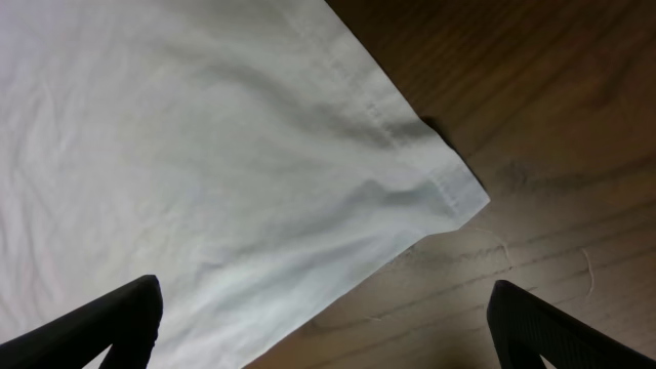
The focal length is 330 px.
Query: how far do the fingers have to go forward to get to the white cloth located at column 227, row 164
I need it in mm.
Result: 121
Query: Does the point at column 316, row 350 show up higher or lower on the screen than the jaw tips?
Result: lower
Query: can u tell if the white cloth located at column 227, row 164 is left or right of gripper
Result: left
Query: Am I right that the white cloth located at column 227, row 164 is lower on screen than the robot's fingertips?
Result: no
